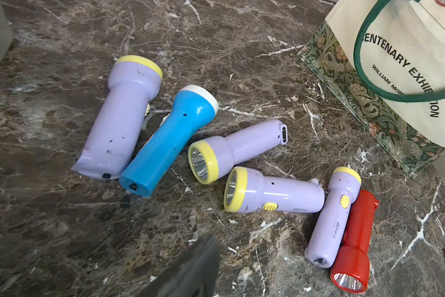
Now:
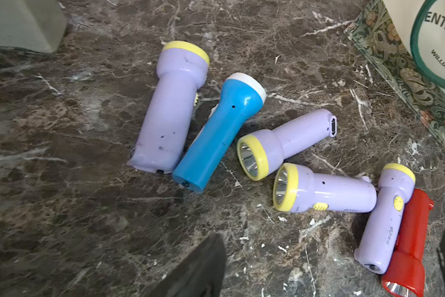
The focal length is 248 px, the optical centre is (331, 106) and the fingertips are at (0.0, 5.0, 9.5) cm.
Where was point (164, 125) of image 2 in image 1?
[113, 131]
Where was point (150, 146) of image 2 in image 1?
[97, 150]
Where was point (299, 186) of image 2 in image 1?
[247, 187]
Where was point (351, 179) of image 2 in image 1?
[300, 181]
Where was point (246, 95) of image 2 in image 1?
[199, 105]
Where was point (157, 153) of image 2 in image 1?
[104, 156]
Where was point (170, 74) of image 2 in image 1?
[122, 85]
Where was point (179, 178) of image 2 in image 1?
[126, 180]
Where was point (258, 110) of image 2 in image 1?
[211, 120]
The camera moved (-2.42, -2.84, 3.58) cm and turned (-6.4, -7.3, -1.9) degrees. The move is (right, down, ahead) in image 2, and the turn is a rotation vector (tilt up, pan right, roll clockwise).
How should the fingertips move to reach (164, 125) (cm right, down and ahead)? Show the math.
In image 1: (113, 131)
Lens distortion: small
With the camera's turn undone = (113, 131) rotated by (6.4, 7.3, 1.9) degrees = (164, 96)
Disparity in y = 96 - 125 = -29 px
Pixels from centre = 96 - 106 = -10 px
Depth = (focal length · move down - pixels from centre · move ahead) / disparity = (248 · (-2.84) - (-10) · 3.58) / (-29) = (-704.32 - (-35.8)) / (-29) = -668.52 / (-29) = 23.1 cm
Right of the camera ≈ -15.6 cm
Down from the camera ≈ 1.6 cm
Offset = (right, down, depth) - fingertips = (-15.6, 1.6, 23.1) - (0.0, 5.0, 9.5) = (-15.6, -3.4, 13.6) cm
Is that point where the fingertips would close? no
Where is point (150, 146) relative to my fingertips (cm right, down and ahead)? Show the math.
In image 1: (97, 150)
Lens distortion: small
With the camera's turn undone = (97, 150) rotated by (6.4, 7.3, 1.9) degrees = (152, 112)
Disparity in y = 112 - 146 = -34 px
Pixels from centre = 112 - 106 = 6 px
Depth = (focal length · move down - pixels from centre · move ahead) / disparity = (248 · (-2.84) - 6 · 3.58) / (-34) = (-704.32 - 21.48) / (-34) = -725.8 / (-34) = 21.3 cm
Right of the camera ≈ -15.6 cm
Down from the camera ≈ 3.3 cm
Offset = (right, down, depth) - fingertips = (-15.6, 3.3, 21.3) - (0.0, 5.0, 9.5) = (-15.6, -1.7, 11.8) cm
Is that point where the fingertips would close? no
